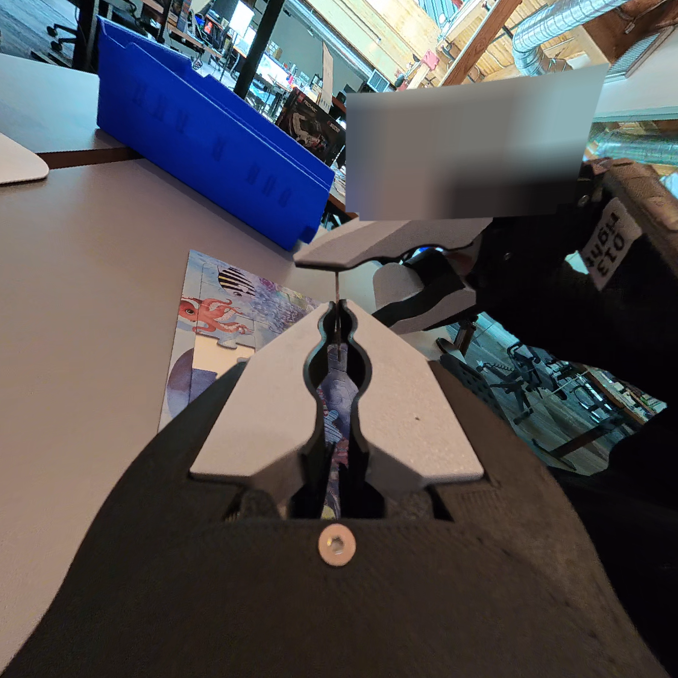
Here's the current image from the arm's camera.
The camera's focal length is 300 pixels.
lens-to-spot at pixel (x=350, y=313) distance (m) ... 0.12
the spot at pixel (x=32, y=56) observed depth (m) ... 1.99
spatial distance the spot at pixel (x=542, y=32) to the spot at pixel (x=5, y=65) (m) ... 4.25
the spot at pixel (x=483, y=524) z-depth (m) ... 0.06
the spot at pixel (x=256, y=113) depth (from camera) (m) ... 0.51
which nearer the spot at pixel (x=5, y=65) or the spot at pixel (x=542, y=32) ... spot at pixel (x=5, y=65)
